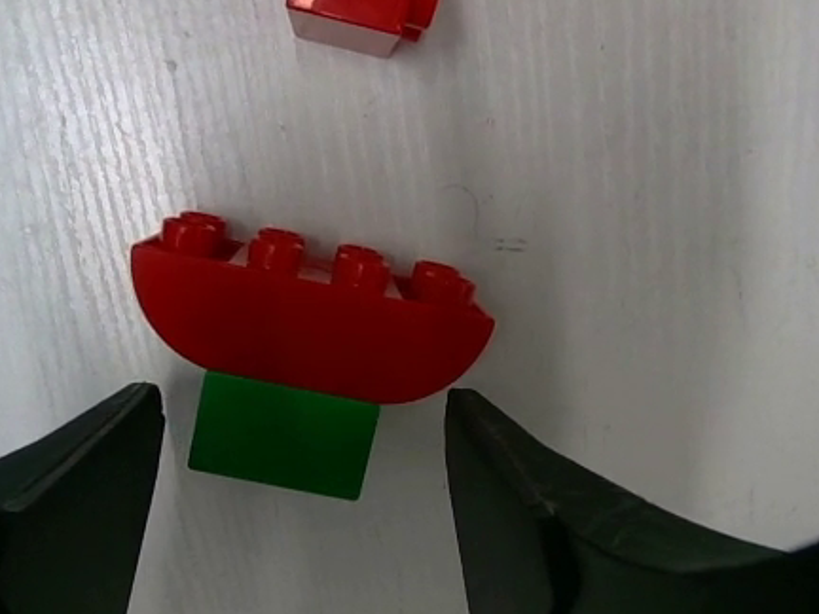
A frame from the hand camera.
Q: If the items were listed from top to bottom as they appear in the image, would the red curved lego at (258, 309) come before the green brick at (262, 433)?
A) no B) yes
A: B
Q: If the gripper is at the image centre, which way, right or left, must it move in the image to reach the red curved lego at (258, 309)?
A) left B) right
A: A
Q: If only the left half of the picture were blacked out, would the green brick at (262, 433) be mostly blacked out too?
A) no B) yes
A: B
Q: Does the right side of the frame lie nearer to the green brick at (262, 433) than the left side does?
A) no B) yes
A: A
